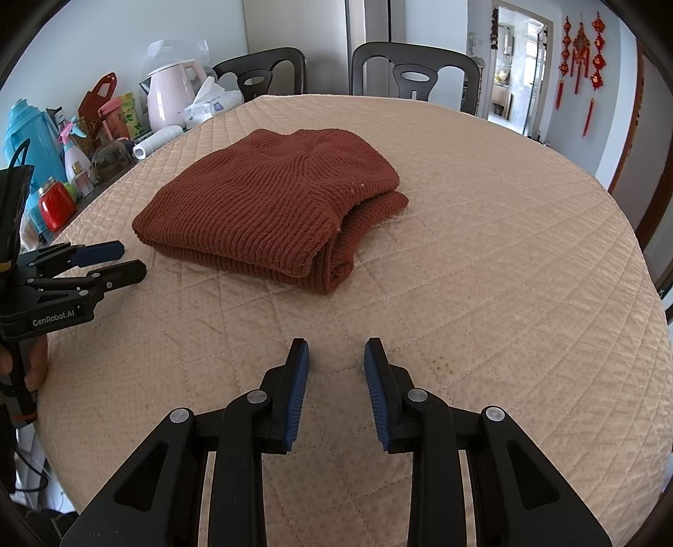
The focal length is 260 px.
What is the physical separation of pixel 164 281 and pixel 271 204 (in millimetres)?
102

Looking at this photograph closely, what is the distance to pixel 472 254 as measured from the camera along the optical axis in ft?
0.546

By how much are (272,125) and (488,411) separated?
47.9cm

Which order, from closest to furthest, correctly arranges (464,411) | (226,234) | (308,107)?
(464,411), (226,234), (308,107)

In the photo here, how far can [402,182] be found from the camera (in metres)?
0.229

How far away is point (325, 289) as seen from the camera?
14.4cm

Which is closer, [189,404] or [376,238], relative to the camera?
[189,404]

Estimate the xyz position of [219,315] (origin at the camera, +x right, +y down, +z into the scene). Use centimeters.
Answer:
(-6.9, 2.0, 14.4)

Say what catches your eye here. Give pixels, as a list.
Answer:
- red jar (57, 204)
- blue jug (43, 149)

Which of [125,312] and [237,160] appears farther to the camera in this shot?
[237,160]

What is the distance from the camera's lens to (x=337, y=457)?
0.094 m

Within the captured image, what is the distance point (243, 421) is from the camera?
65 mm

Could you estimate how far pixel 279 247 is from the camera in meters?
0.127

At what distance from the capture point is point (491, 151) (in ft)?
0.979

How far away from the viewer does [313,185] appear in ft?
0.488

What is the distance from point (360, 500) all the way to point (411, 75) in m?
0.917

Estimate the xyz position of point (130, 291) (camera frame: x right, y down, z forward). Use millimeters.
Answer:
(-161, 7, 159)

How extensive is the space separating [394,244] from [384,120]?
32.2 centimetres
